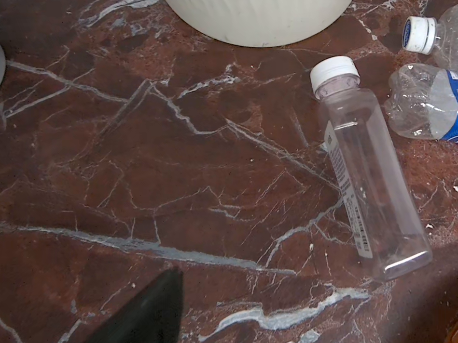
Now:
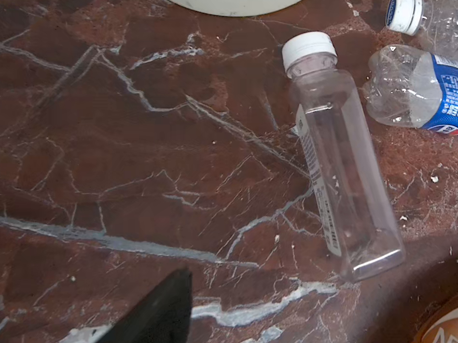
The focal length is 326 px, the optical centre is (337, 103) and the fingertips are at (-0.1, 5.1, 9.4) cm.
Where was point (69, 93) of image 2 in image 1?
[127, 121]
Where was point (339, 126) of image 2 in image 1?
[365, 141]
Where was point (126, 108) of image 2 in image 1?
[175, 132]
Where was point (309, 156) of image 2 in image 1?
[338, 169]
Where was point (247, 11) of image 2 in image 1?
[277, 41]
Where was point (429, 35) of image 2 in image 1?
[444, 53]
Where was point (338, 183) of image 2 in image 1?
[365, 194]
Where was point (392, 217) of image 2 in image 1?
[418, 223]
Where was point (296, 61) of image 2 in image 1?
[323, 83]
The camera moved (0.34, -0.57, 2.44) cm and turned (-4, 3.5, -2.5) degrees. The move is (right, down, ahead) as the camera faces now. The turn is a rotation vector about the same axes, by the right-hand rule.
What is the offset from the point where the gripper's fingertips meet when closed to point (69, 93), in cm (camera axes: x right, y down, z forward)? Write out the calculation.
Match in image 1: (127, 121)
Lens distortion: small
Corrected for the turn = (127, 121) rotated by (4, -3.5, 2.5) degrees = (98, 88)
Disparity in x = 98 - 69 = 29 px
Pixels from centre = 98 - 337 = -239 px
Depth = (focal length * move right - pixels from centre * move ahead) / disparity = (326 * 0.34 - (-239) * 2.44) / 29 = (110.84 - (-583.16)) / 29 = 694 / 29 = 23.9 cm
Right of the camera ≈ -19.8 cm
Down from the camera ≈ -0.7 cm
Offset = (right, down, depth) - fingertips = (-19.8, -0.7, 23.9) - (-0.1, 5.1, 9.4) = (-19.7, -5.8, 14.5) cm
Between the fingers? no
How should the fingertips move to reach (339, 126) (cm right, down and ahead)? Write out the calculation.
Match in image 1: (365, 141)
Lens distortion: small
Corrected for the turn = (365, 141) rotated by (4, -3.5, 2.5) degrees = (344, 119)
Disparity in y = 119 - 126 = -7 px, too small to triangulate
Depth by eye ≈ 21.2 cm
Right of the camera = (x - centre x) * depth / focal length = (339 - 337) * 21.2 / 326 = 0.1 cm
Down from the camera = (y - centre y) * depth / focal length = (126 - 103) * 21.2 / 326 = 1.5 cm
Offset = (right, down, depth) - fingertips = (0.1, 1.5, 21.2) - (-0.1, 5.1, 9.4) = (0.2, -3.6, 11.8) cm
Between the fingers? no
